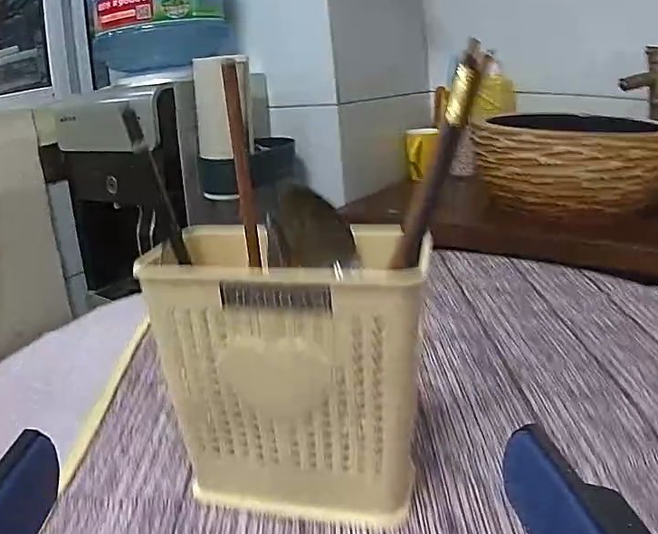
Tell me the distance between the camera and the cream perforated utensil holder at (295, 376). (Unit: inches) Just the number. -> 10.4
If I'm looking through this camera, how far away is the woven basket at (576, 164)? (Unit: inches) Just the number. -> 29.4
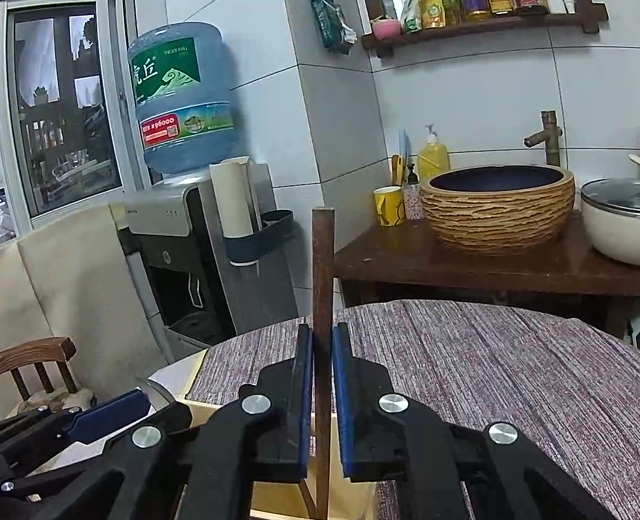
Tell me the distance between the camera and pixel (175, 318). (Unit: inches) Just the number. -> 39.8
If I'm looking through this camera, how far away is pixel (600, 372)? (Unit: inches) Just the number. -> 12.3
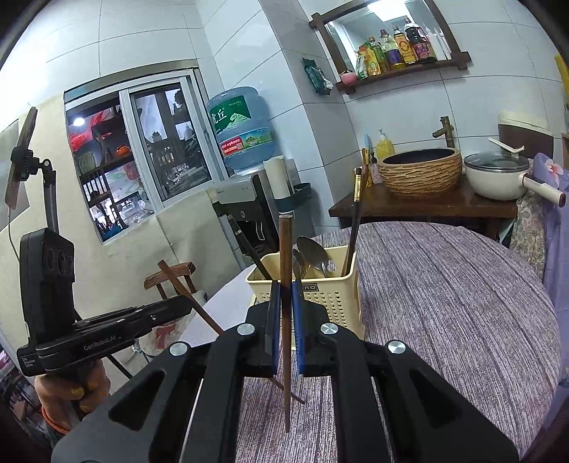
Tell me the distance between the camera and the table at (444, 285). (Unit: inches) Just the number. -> 12.6
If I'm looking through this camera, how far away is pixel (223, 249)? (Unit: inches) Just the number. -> 45.1
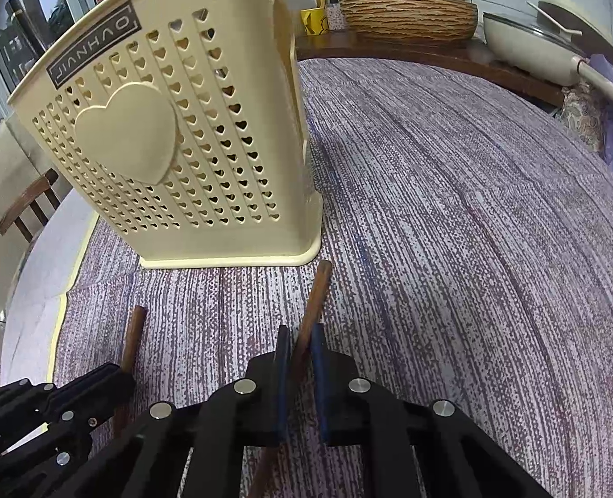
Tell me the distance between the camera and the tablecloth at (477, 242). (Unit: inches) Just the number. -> 5.7
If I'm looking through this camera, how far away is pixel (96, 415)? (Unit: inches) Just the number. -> 3.3
